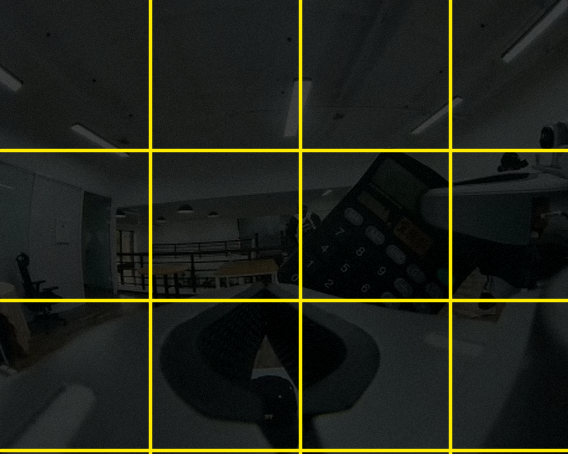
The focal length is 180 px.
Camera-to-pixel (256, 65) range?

189 cm

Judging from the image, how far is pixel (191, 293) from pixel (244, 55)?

441 cm

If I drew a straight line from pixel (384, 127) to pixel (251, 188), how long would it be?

344 cm

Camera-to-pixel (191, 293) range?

354 cm

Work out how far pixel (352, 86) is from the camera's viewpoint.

234 cm

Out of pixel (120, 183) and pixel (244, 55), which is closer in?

pixel (244, 55)

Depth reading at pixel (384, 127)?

359 cm

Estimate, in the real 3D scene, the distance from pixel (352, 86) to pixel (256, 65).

159 cm

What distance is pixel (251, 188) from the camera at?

374 cm

